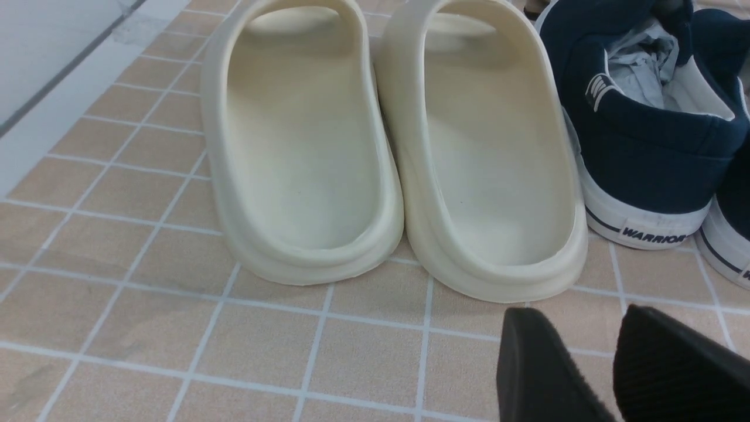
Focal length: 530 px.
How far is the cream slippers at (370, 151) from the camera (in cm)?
31.3
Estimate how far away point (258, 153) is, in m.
0.33
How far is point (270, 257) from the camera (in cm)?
26.8
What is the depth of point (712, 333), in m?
0.28
